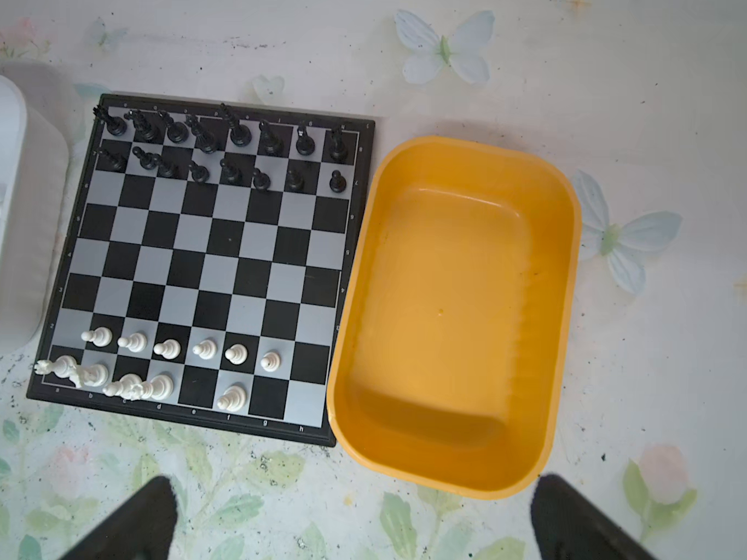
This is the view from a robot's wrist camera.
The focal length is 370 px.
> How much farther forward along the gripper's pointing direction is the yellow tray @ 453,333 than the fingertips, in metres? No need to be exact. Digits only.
0.22
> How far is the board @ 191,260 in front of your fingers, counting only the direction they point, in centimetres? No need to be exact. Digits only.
26
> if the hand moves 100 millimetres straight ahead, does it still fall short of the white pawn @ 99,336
yes
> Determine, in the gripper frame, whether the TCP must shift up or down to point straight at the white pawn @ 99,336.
down
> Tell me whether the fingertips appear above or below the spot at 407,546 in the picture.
above
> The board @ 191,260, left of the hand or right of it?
left
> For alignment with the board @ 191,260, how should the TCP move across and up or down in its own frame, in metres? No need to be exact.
left: 0.15 and down: 0.05
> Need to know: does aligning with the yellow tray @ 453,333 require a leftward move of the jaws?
no
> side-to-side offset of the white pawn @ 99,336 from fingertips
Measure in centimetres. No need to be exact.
left: 22
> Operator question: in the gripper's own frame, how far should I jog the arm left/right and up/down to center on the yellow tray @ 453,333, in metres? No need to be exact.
right: 0.09 and down: 0.10
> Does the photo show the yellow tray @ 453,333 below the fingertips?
no
